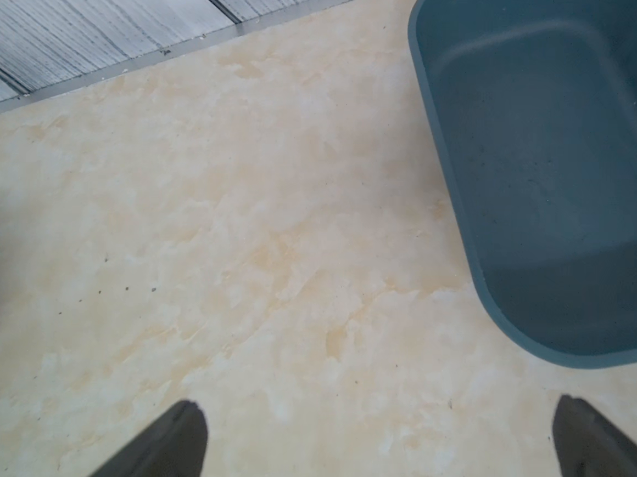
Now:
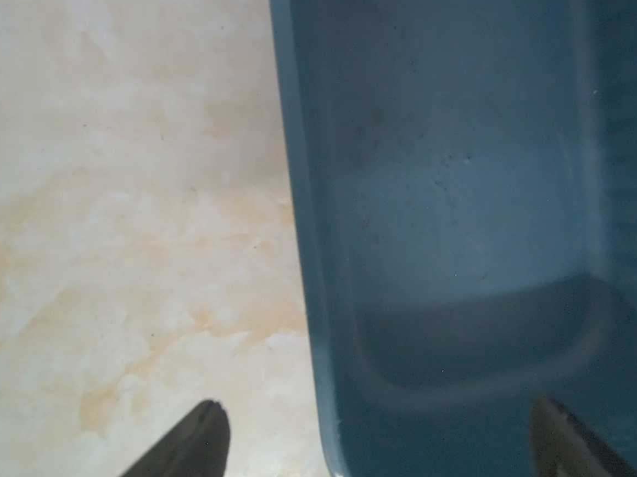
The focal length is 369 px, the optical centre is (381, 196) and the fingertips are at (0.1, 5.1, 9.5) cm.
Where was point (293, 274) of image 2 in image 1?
[443, 249]
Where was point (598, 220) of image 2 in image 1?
out of view
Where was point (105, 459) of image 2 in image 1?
[340, 376]
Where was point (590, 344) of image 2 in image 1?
out of view
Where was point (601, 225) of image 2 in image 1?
out of view
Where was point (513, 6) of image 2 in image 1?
[557, 71]
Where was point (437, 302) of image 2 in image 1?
[549, 260]
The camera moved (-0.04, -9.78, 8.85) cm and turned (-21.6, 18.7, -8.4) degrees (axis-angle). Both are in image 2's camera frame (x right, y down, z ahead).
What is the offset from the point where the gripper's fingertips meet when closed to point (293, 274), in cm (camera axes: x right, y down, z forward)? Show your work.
Same point in image 1: (443, 249)
Lens distortion: small
Without the rotation = (443, 249) rotated by (21.6, -18.7, 8.4) degrees = (322, 107)
Parallax in y = 107 - 274 = -167 px
Pixels from centre = 107 - 196 = -89 px
Depth = (focal length · move down - pixels from centre · move ahead) / parallax = (369 · (-9.78) - (-89) · 8.85) / (-167) = (-3608.82 - (-787.65)) / (-167) = -2821.17 / (-167) = 16.9 cm
Right of the camera ≈ -4.0 cm
Down from the camera ≈ 3.3 cm
From the fingertips = (right, down, depth) - fingertips = (-4.0, 3.3, 16.9) - (0.1, 5.1, 9.5) = (-4.1, -1.8, 7.4) cm
Between the fingers? no
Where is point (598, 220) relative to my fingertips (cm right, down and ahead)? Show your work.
Same point in image 1: out of view, so can't triangulate
Depth by eye ≈ 19.5 cm
Right of the camera ≈ 11.5 cm
Down from the camera ≈ 1.1 cm
From the fingertips = (right, down, depth) - fingertips = (11.5, 1.1, 19.5) - (0.1, 5.1, 9.5) = (11.4, -4.0, 10.0) cm
Between the fingers? no
